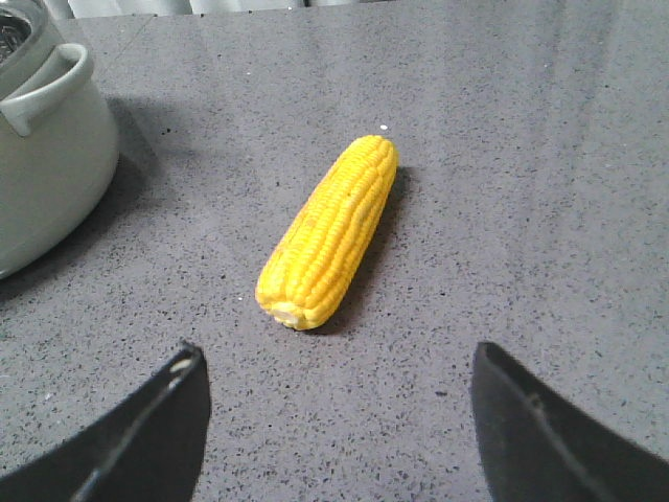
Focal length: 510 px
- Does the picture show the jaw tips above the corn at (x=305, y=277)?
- No
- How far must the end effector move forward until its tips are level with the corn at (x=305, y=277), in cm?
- 16.2 centimetres
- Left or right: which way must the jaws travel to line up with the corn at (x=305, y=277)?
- Left
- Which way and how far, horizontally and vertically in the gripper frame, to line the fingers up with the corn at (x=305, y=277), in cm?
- 1.7 centimetres to the left / 4.9 centimetres down
